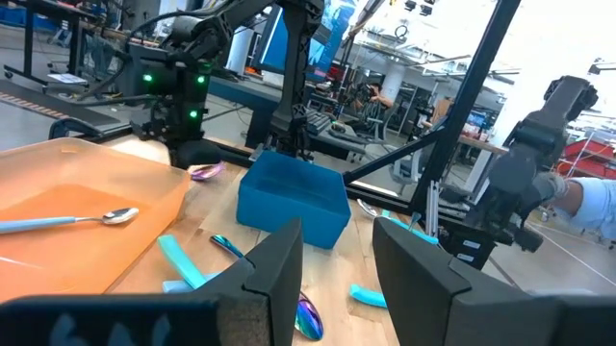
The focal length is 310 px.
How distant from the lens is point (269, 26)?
96.3 cm

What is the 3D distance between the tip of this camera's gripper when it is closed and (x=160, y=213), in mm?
342

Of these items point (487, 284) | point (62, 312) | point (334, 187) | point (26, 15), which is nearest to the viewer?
point (62, 312)

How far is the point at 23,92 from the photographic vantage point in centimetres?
329.0

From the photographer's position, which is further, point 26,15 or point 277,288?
point 26,15

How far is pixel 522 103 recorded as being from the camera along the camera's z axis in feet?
12.515

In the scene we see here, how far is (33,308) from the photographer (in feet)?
0.114

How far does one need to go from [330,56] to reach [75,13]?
391.5cm

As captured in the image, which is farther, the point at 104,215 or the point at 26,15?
the point at 26,15

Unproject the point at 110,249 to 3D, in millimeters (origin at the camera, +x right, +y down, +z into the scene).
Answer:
(-185, 68, 285)

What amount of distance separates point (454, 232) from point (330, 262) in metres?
0.487

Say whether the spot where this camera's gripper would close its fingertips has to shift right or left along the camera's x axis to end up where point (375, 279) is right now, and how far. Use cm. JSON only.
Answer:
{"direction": "right", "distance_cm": 8.9}

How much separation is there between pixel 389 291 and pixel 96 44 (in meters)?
4.748

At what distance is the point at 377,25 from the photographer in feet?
15.519

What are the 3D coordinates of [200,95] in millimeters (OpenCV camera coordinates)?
(-179, -131, 506)

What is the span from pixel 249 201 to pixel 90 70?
14.629 feet

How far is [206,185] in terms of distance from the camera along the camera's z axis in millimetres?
597

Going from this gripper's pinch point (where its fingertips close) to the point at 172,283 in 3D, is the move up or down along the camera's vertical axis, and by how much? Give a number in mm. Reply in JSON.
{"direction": "down", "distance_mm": 94}

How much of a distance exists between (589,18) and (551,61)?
0.521 metres

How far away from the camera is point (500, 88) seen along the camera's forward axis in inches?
160.52

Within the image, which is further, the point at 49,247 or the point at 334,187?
the point at 334,187

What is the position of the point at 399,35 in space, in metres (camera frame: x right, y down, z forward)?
(1.349, -2.130, 4.686)

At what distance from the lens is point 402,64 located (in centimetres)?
475.5

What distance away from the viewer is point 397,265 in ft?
0.274

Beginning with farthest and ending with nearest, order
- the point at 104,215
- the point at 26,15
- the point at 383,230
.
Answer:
the point at 26,15, the point at 104,215, the point at 383,230

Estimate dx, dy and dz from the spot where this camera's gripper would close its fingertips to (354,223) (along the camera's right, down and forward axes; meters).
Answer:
(0.081, 0.080, 0.535)

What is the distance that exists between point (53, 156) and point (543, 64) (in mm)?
4814
